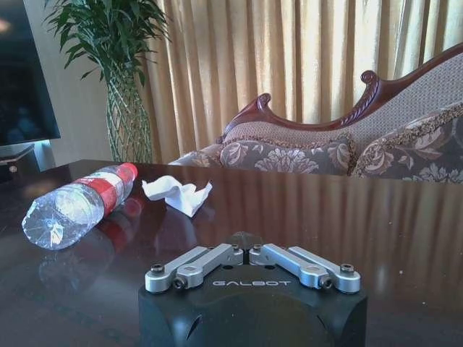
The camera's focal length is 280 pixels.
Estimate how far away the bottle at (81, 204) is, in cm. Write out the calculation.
True size ~ 5.9 cm
Opposite edges: (71, 183), (93, 227)
Size in the image = sqrt((93 - 71)**2 + (227 - 183)**2) = 49 px
Distance = focal length * true size / size in the image = 280 * 5.9 / 49 = 33.7 cm
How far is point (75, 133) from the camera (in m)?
2.554
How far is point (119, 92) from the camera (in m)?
1.947
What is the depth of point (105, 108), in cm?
277.7
